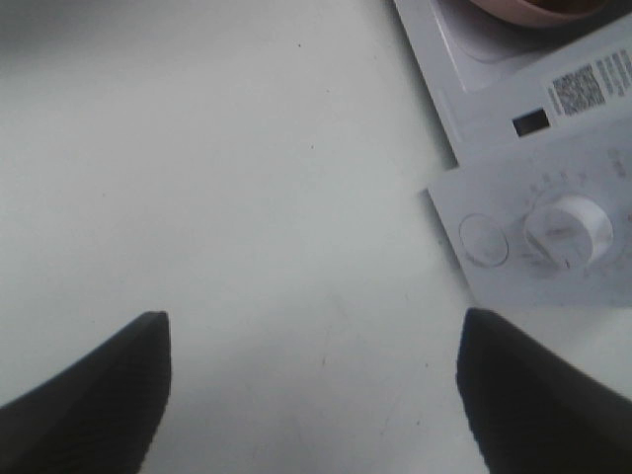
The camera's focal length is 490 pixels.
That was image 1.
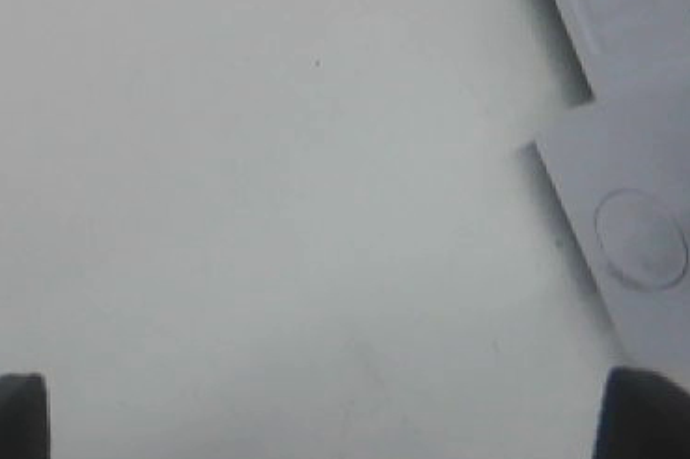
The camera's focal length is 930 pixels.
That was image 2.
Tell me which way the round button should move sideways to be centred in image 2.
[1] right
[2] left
2
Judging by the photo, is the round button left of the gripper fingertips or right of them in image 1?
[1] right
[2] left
1
